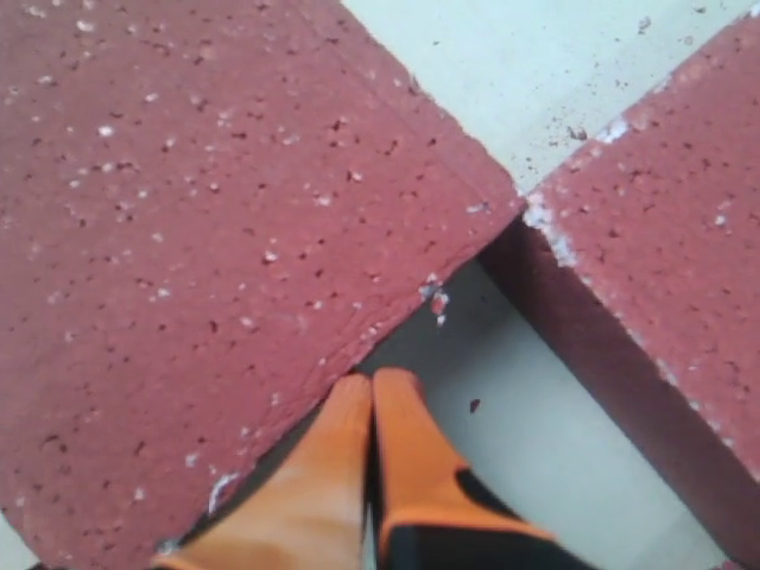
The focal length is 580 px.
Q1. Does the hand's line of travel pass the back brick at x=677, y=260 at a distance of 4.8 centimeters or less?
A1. no

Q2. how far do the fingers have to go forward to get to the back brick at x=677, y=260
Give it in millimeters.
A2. roughly 13 millimeters

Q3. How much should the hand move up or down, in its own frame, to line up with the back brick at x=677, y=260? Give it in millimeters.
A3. 29 millimeters up

